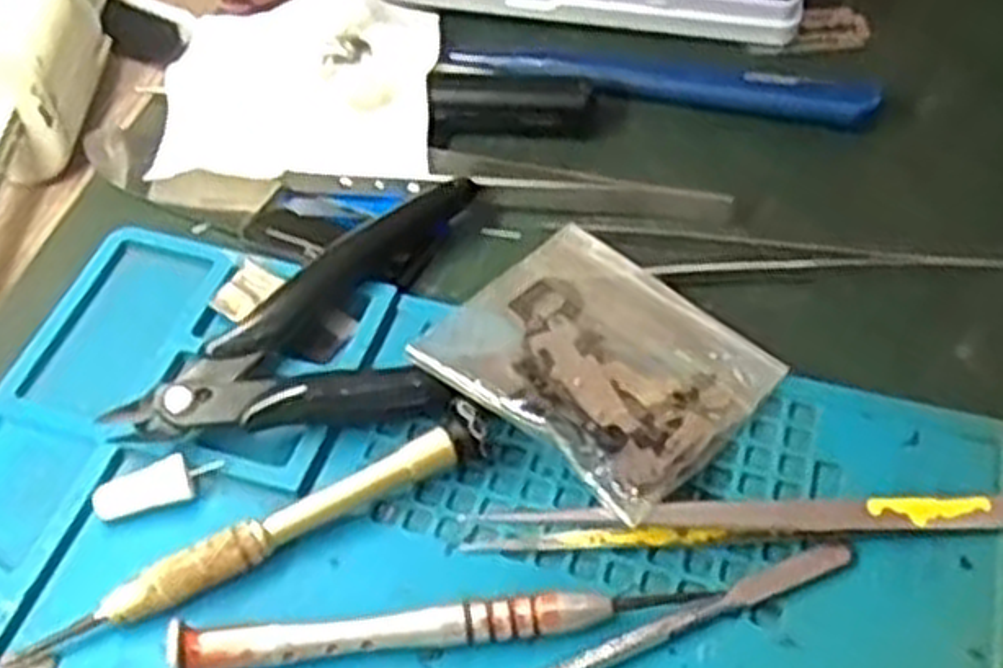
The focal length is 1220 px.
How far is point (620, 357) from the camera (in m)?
0.288
